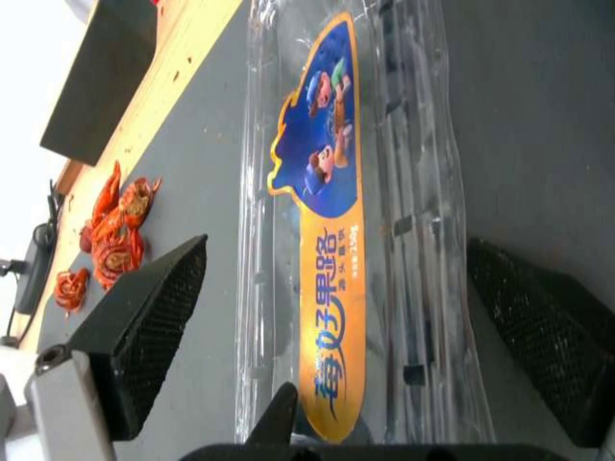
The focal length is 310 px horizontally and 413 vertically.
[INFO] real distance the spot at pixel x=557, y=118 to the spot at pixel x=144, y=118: 45.4 cm
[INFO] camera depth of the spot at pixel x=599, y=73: 10.6 cm
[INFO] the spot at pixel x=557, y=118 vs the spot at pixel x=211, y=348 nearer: the spot at pixel x=557, y=118
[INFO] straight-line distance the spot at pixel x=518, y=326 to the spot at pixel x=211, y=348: 18.6 cm
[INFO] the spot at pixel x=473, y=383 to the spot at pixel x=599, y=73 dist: 9.1 cm
